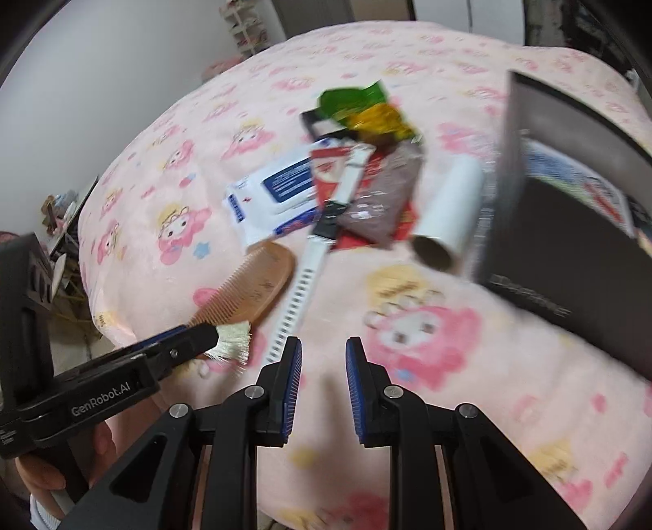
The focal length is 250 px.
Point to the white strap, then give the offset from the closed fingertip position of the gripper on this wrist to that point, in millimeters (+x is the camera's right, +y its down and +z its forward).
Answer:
[302, 294], offset (-16, -25, 61)

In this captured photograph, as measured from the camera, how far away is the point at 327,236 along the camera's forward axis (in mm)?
203

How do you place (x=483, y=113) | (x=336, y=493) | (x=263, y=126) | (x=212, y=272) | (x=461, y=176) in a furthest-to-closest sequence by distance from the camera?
(x=263, y=126)
(x=483, y=113)
(x=212, y=272)
(x=461, y=176)
(x=336, y=493)

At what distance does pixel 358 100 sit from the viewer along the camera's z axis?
0.863 ft

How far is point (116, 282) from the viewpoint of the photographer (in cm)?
24.8

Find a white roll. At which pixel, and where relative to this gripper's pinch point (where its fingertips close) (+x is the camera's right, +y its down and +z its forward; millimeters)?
(448, 208), offset (90, -87, 31)

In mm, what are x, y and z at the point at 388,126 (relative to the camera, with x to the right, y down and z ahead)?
(71, -161, 224)

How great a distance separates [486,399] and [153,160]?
0.63 meters

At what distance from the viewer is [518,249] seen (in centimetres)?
11.5

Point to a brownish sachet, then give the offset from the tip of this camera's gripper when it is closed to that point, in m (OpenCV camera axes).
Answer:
(387, 196), offset (0.054, -0.106, 0.069)

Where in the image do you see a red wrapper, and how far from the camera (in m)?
(330, 171), 0.242 m

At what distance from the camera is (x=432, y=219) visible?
0.16m

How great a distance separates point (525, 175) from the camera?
0.08 meters

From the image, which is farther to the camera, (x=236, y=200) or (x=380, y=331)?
(x=236, y=200)

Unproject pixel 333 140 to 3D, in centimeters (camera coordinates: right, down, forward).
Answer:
(1.3, -16.7, 27.0)

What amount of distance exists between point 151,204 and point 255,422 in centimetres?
37.6

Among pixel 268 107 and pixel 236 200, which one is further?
pixel 268 107

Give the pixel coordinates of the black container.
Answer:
(571, 253)

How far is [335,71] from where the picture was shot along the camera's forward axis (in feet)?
1.34

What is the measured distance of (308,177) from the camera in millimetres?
242

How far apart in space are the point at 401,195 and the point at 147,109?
2171 mm

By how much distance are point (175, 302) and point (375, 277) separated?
18.2 centimetres
